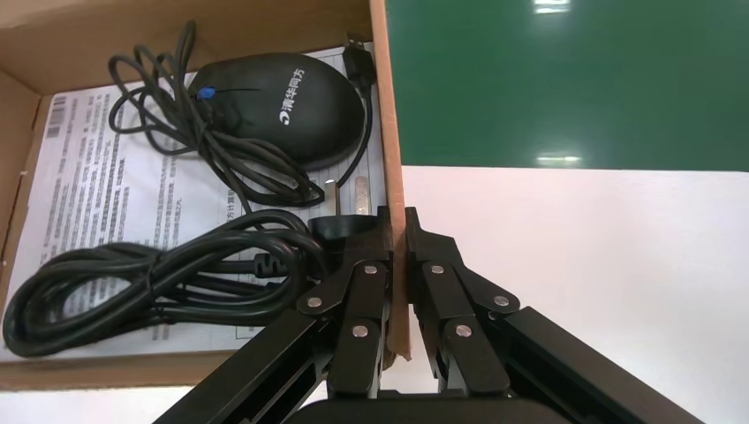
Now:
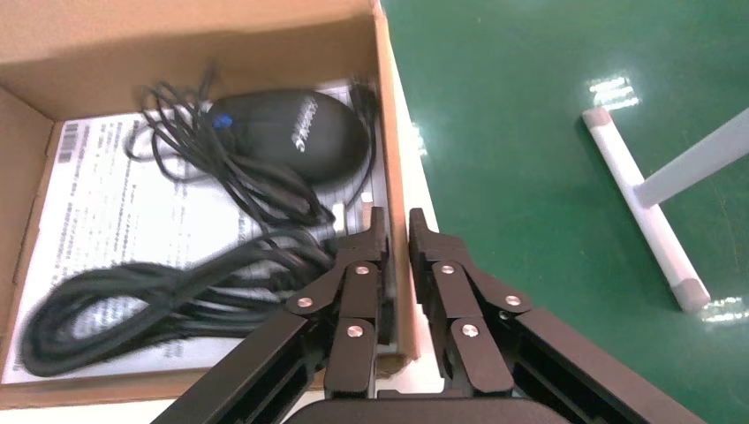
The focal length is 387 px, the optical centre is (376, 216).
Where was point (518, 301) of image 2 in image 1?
on the gripper
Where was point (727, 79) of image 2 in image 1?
out of view
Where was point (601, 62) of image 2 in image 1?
out of view
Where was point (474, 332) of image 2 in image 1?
on the gripper
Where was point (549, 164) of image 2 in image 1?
out of view
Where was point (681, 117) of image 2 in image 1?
out of view
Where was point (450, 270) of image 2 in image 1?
on the gripper
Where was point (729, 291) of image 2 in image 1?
out of view
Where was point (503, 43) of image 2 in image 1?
out of view
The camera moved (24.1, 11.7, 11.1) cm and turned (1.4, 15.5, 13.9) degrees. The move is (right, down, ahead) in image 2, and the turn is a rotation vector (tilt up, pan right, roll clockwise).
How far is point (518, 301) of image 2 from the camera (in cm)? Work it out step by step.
Match in image 1: it moves with the camera, so can't triangulate
Estimated depth ≈ 10.2 cm
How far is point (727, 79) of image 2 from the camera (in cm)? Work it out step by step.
Match in image 1: out of view, so can't triangulate
Estimated depth ≈ 97.6 cm
